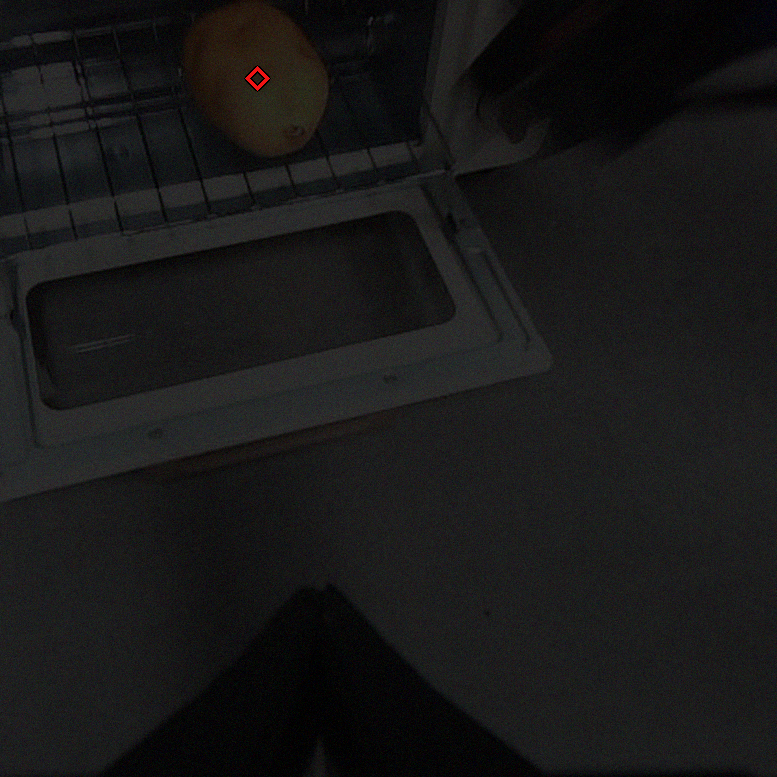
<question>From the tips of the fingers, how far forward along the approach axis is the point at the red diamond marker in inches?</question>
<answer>Roughly 13.4 inches</answer>
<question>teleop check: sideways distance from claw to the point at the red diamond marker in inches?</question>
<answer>Left 1.2 inches</answer>
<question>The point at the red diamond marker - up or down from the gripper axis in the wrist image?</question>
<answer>Up</answer>
